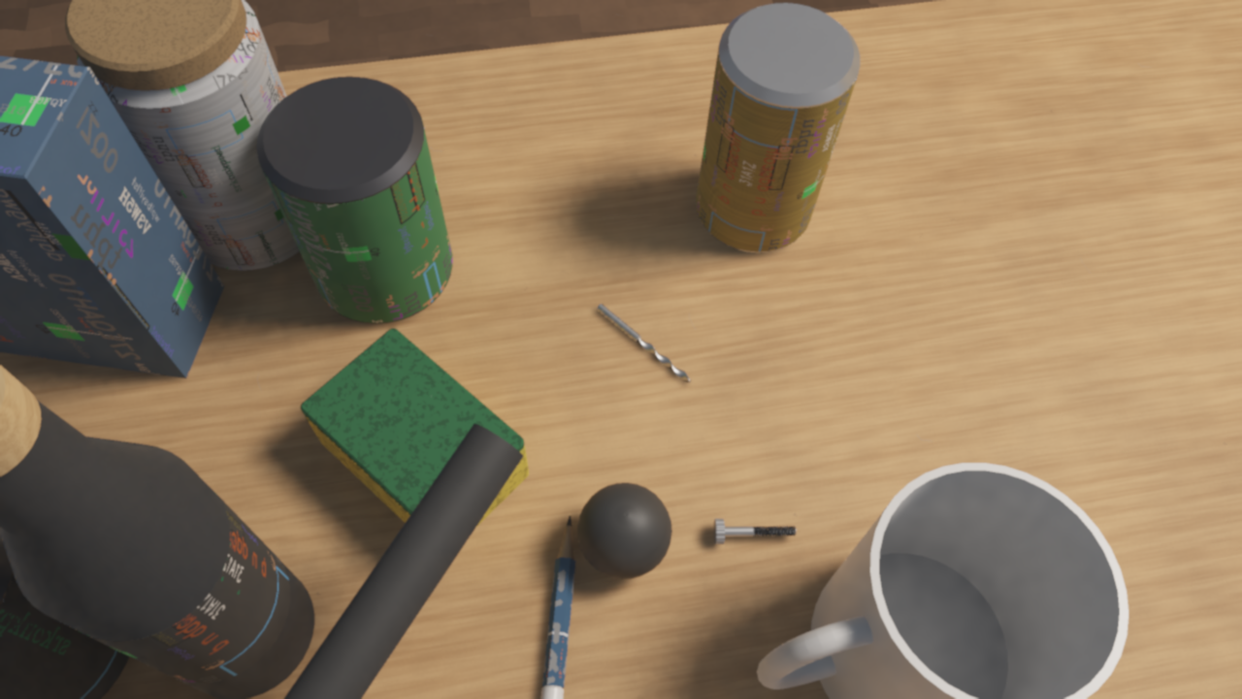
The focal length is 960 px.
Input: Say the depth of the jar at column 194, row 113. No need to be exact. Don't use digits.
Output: Sixteen inches.
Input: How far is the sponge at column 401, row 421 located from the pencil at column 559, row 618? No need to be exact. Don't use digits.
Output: Four inches.
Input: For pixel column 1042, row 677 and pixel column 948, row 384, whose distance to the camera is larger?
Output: Pixel column 948, row 384.
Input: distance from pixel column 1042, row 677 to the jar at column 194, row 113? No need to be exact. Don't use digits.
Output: Seventeen inches.
